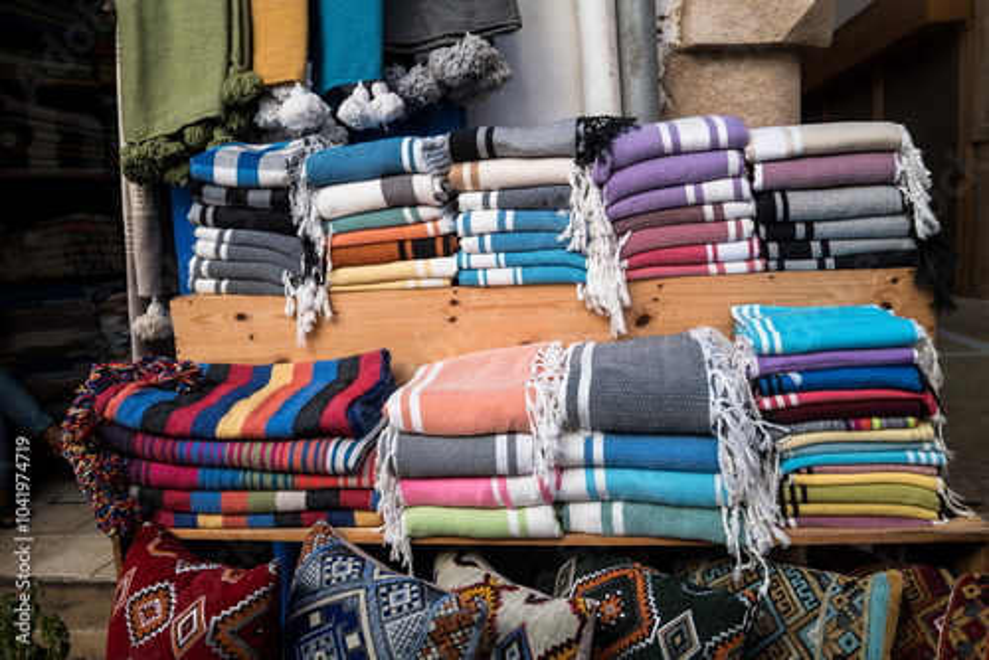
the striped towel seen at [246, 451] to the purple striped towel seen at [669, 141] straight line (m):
1.06
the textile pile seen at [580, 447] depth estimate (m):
1.58
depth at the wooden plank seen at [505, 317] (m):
1.83
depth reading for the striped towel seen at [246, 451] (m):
1.70
